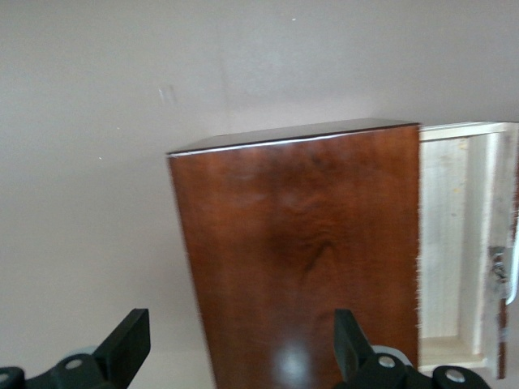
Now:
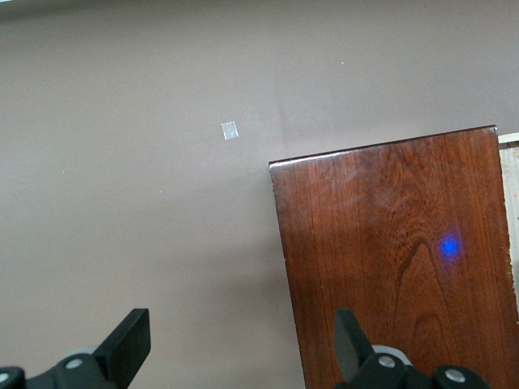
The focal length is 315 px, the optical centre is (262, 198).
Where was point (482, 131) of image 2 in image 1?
[403, 130]
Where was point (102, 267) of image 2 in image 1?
[48, 229]
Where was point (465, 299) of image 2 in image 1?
[367, 301]
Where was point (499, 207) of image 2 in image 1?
[412, 214]
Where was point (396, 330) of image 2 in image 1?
[297, 324]
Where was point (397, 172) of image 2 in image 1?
[305, 171]
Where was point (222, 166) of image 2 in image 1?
[161, 134]
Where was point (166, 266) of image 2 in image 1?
[110, 231]
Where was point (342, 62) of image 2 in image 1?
[294, 19]
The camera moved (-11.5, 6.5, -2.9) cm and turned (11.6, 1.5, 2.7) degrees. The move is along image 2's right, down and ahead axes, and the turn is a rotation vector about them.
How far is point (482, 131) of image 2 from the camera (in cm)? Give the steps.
In image 1: (403, 130)
Lens distortion: small
Corrected for the turn = (403, 130) rotated by (-11.6, -1.5, -2.7) degrees = (388, 189)
Parallax in x = 388 - 482 = -94 px
Pixels from centre = 388 - 262 = 126 px
Depth = (focal length × move right - pixels from centre × move ahead) / parallax = (315 × (-11.5) - 126 × (-2.9)) / (-94) = (-3622.5 - (-365.4)) / (-94) = -3257.1 / (-94) = 34.6 cm
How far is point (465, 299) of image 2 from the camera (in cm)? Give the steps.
In image 1: (367, 301)
Lens distortion: small
Corrected for the turn = (367, 301) rotated by (-11.6, -1.5, -2.7) degrees = (374, 371)
Parallax in x = 374 - 465 = -91 px
Pixels from centre = 374 - 262 = 112 px
Depth = (focal length × move right - pixels from centre × move ahead) / parallax = (315 × (-11.5) - 112 × (-2.9)) / (-91) = (-3622.5 - (-324.8)) / (-91) = -3297.7 / (-91) = 36.2 cm
